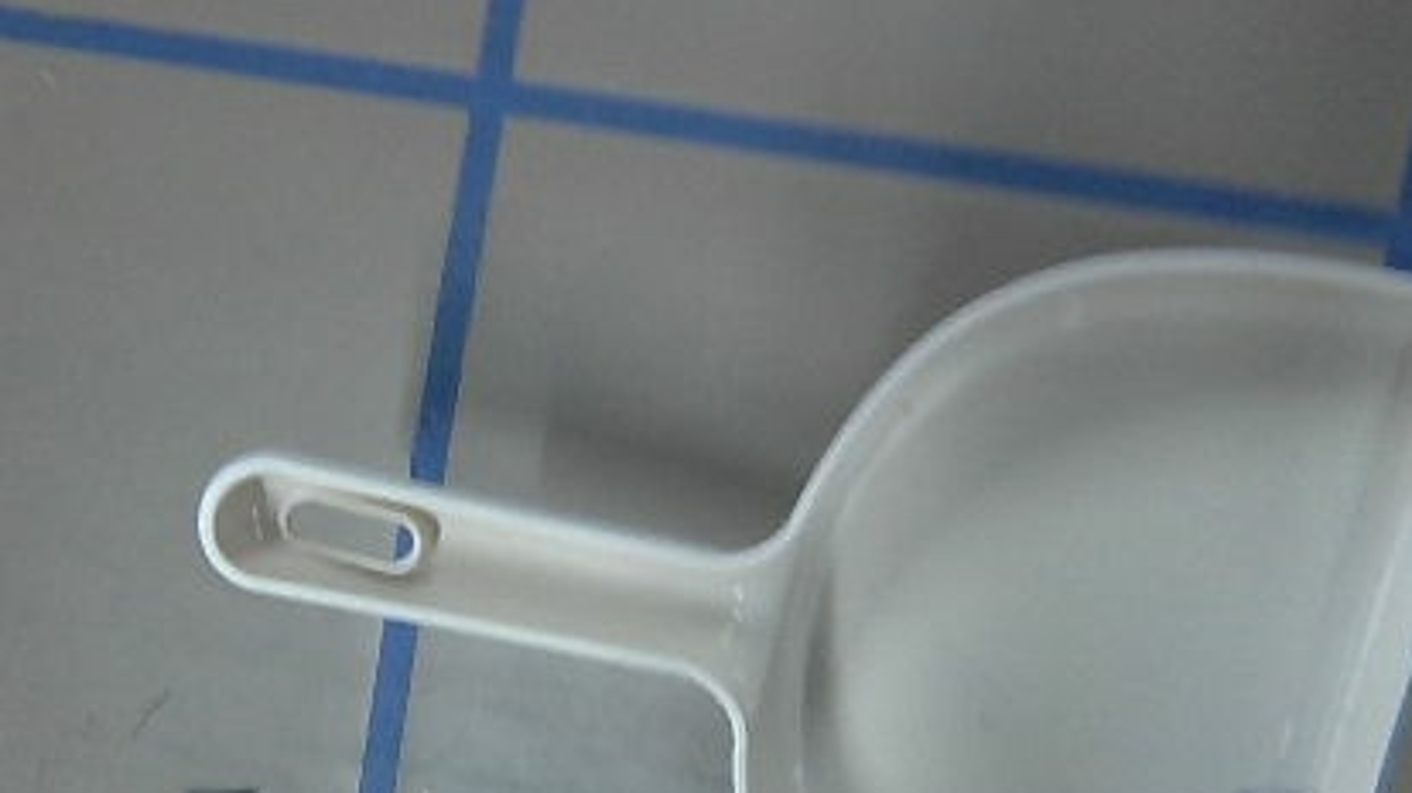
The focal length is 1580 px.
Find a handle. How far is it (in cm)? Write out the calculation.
Pixel: (401, 552)
Edge pixels: (202, 492), (768, 639)
Apparent span = sqrt((768 - 202)^2 + (639 - 492)^2) = 585 px
Actual span: about 15.7 cm
Distance = focal length * actual span / apparent span = 1580 * 15.7 / 585 = 42.4 cm
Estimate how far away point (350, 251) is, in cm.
44.2
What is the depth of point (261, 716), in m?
0.441
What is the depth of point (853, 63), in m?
0.430
